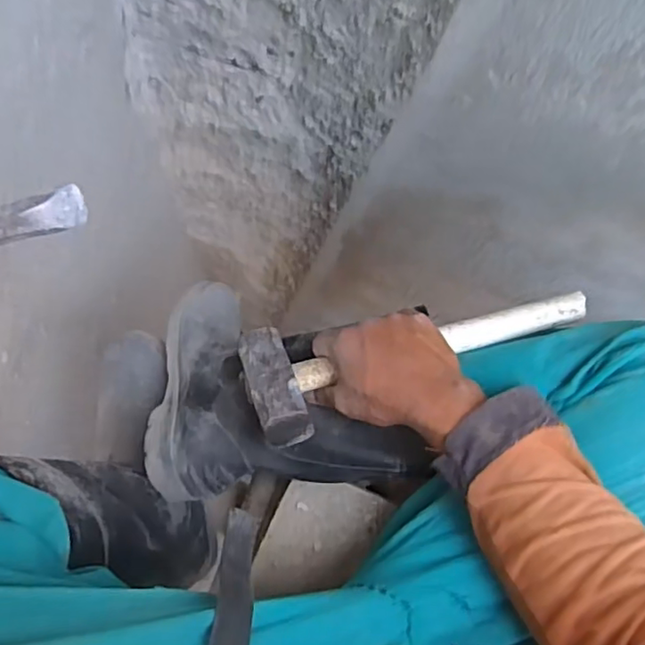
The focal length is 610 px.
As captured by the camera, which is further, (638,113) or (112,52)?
(112,52)

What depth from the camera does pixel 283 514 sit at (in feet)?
1.724

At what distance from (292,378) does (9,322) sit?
12.82 inches

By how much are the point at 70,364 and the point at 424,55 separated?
59.7 cm

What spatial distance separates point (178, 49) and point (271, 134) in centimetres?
14.8

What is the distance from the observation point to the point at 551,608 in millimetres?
353

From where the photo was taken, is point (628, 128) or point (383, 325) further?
point (628, 128)

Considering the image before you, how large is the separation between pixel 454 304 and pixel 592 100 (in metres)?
0.588

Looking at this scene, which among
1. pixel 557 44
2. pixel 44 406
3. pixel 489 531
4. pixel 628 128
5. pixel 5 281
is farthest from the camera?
pixel 44 406

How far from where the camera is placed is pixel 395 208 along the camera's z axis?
87.0 cm

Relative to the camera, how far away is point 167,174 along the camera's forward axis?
97.6cm

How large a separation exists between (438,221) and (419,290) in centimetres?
28.1

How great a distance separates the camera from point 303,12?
0.560 metres

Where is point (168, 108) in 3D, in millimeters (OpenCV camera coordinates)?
(-192, -262, 798)

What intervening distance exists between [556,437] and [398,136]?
39.0cm

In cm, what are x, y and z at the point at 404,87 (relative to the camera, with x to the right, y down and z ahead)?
(7.6, -21.3, 59.5)

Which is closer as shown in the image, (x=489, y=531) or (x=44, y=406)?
(x=489, y=531)

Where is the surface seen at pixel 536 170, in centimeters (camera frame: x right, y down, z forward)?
(21.1, -14.6, 62.5)

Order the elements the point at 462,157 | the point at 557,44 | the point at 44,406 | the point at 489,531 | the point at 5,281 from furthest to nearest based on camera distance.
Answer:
the point at 44,406, the point at 462,157, the point at 5,281, the point at 557,44, the point at 489,531

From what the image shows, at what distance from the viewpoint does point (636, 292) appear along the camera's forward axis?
80.3 cm

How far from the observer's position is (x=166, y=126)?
0.831m

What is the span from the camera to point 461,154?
2.138 feet

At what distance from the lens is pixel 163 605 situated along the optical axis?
1.041ft
